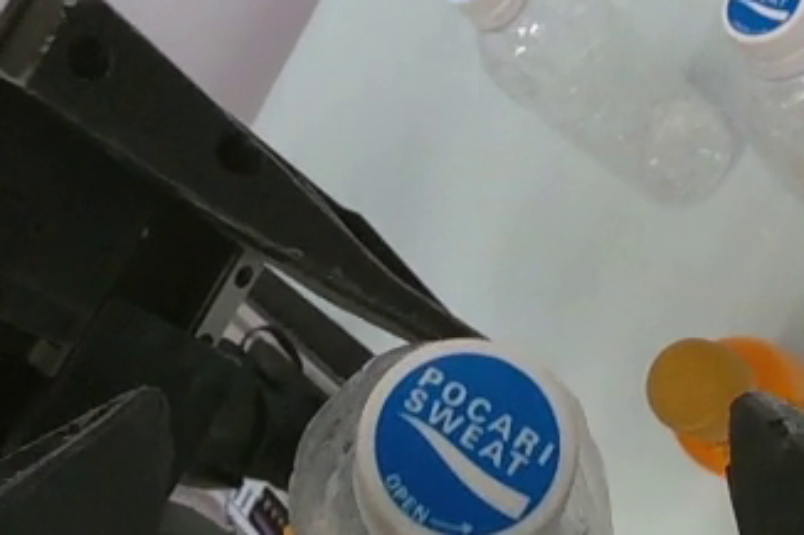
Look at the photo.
Left or right of the gripper: the orange bottle?
Answer: Right
How far laterally do the gripper fingers have to travel to be aligned with the cap at x=467, y=440?
Answer: Right by 3 mm
Project the fingertip-to-orange bottle vector onto the approach axis: how long is it?
Answer: Around 139 mm
